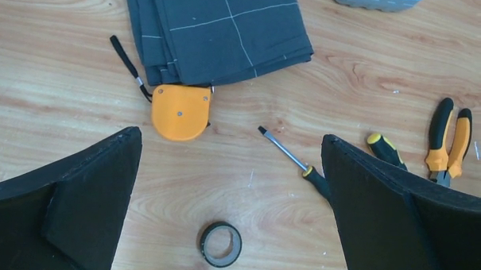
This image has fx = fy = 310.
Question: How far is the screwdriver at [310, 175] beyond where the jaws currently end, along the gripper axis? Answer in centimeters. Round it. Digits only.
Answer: 8

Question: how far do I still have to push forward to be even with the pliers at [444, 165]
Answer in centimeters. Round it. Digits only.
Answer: 11

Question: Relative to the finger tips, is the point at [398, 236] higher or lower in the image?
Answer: lower

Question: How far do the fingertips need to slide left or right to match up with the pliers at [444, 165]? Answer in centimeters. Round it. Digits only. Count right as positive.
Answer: 27

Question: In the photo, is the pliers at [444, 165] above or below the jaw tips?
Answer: below

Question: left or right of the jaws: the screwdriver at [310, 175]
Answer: right

